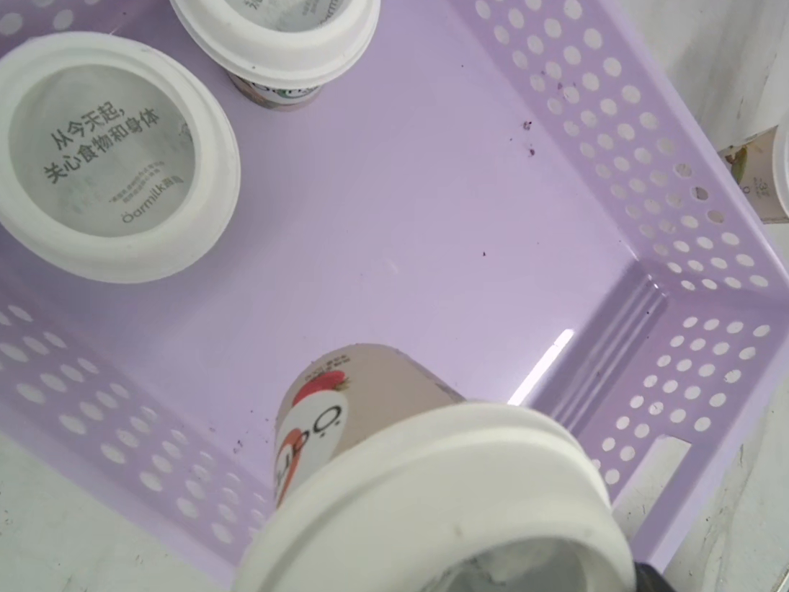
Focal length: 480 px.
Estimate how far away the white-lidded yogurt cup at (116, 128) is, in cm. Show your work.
Physical size ≈ 6.6 cm
Edge pixels: (50, 262), (156, 50)
Apparent size = √((156 - 50)² + (262 - 50)²) = 237 px
Distance = focal length × physical size / apparent size = 480 × 6.6 / 237 = 13.4 cm
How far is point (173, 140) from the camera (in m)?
0.152
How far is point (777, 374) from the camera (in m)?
0.245
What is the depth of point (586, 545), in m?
0.077
